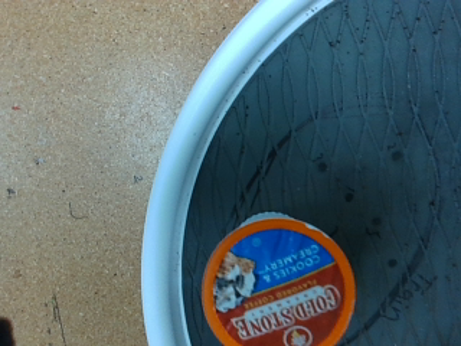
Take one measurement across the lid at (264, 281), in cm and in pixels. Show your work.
True size ≈ 4.9 cm
Edge pixels: (203, 281), (353, 281)
Size in the image = 353 − 203 = 150 px
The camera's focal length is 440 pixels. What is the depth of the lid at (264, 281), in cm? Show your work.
Depth = focal length × true size / size in the image = 440 × 4.9 / 150 = 14.4 cm
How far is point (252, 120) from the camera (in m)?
0.183
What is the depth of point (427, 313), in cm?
19.0
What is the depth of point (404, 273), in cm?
18.9
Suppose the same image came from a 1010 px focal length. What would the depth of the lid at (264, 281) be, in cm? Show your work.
Depth = focal length × true size / size in the image = 1010 × 4.9 / 150 = 33.0 cm
